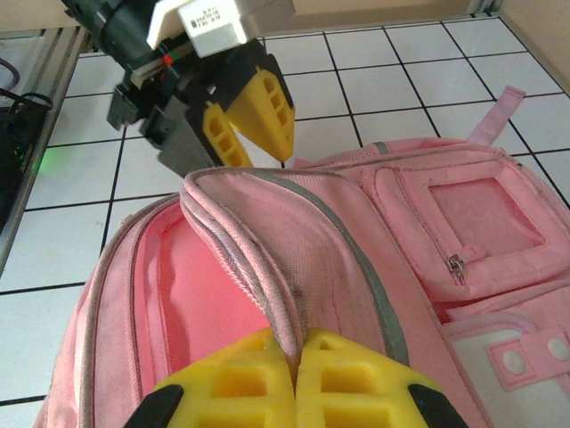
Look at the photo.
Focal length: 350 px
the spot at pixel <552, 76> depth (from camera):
503 mm
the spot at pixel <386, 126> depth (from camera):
454 mm
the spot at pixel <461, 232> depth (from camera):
269 mm
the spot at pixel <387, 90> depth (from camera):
493 mm
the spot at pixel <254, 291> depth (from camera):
85 mm
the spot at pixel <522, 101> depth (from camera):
473 mm
